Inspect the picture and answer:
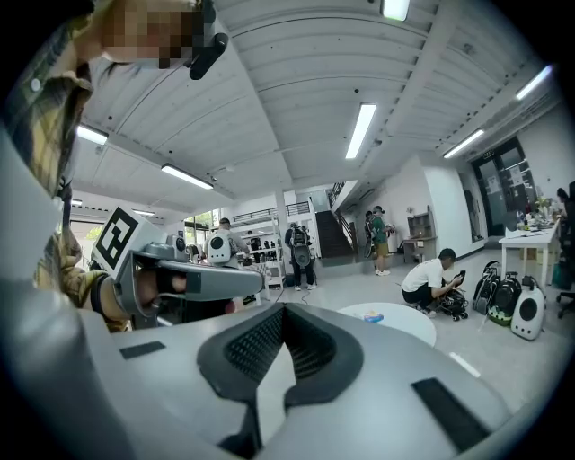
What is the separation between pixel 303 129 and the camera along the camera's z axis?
6.259 feet

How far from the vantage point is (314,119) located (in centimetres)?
170.8

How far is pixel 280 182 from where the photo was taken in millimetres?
3729

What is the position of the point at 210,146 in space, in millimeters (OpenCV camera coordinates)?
(-1286, -1489, 1879)

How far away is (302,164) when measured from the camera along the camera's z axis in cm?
300.2

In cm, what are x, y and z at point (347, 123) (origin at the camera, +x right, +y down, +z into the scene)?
(100.0, -186.1, 178.1)

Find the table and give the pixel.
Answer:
(409, 324)

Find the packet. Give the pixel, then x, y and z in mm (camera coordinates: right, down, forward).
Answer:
[373,317], at (394, 377, 506)

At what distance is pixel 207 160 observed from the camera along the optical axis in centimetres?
220.1

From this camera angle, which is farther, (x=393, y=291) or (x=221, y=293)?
(x=393, y=291)

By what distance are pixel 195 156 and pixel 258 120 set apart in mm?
1341

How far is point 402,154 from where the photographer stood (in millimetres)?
2516

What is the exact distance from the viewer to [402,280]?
7.201ft

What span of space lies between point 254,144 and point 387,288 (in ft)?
11.59

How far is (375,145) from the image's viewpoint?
1854 millimetres

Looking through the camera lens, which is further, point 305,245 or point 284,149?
point 305,245

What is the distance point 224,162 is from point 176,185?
1445mm

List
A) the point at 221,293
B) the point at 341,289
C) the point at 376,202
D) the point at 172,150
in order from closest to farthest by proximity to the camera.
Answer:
the point at 221,293, the point at 172,150, the point at 341,289, the point at 376,202

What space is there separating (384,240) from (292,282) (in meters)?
2.41
